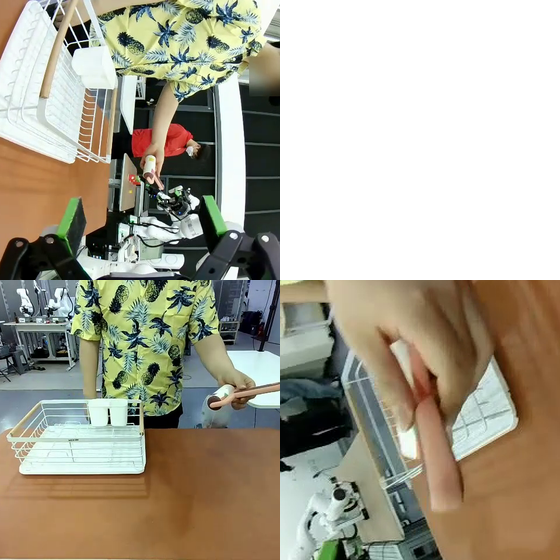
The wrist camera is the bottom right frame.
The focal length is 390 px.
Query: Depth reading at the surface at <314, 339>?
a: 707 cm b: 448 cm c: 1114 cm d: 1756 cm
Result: b: 448 cm
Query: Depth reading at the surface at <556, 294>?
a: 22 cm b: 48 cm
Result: b: 48 cm
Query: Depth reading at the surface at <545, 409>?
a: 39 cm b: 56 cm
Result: b: 56 cm
